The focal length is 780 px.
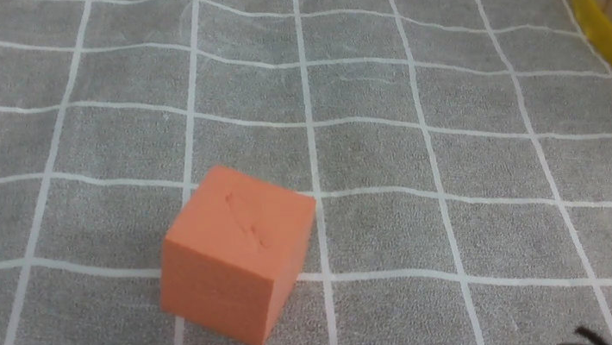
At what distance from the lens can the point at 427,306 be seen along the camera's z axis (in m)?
0.258

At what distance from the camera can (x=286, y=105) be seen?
32.7 cm

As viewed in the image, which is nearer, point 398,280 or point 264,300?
point 264,300

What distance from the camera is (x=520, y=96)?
0.355 metres

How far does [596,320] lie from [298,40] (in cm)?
17.8

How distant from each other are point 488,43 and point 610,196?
105 millimetres

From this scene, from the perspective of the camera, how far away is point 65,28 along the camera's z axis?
0.340m

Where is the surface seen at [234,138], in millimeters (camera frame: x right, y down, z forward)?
(-28, -13, 306)

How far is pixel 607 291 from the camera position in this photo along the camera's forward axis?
278 mm

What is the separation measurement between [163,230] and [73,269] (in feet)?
0.107

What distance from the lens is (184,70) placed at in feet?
1.076

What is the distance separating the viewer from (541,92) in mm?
359

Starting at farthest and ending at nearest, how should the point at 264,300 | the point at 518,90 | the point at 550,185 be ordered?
1. the point at 518,90
2. the point at 550,185
3. the point at 264,300

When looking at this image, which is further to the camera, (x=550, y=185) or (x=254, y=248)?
(x=550, y=185)

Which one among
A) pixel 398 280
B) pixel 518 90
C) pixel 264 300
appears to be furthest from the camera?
pixel 518 90

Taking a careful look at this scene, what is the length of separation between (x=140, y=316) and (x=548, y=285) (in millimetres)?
141

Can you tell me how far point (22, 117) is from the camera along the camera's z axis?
29.5 centimetres

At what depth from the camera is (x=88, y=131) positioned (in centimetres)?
29.3

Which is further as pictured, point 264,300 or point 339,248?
point 339,248

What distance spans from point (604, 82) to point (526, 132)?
0.062 m

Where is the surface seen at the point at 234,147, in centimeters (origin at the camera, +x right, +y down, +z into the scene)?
(-2.8, -1.0, 30.2)

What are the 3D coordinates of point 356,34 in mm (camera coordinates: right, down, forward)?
(24, -64, 367)

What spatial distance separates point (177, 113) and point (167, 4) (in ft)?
0.253
